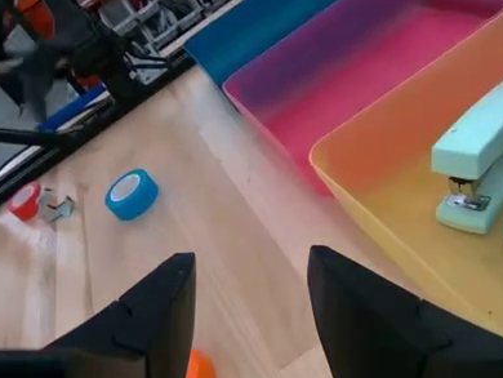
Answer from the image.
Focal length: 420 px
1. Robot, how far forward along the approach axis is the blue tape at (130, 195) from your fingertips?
That'd be 35.5 centimeters.
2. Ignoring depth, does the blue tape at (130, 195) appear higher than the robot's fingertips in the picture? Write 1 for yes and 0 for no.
1.
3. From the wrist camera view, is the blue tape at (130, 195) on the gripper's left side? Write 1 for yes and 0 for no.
1
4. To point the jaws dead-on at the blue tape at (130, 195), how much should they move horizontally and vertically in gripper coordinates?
It's 10.4 centimeters left and 11.8 centimeters down in the gripper's frame.
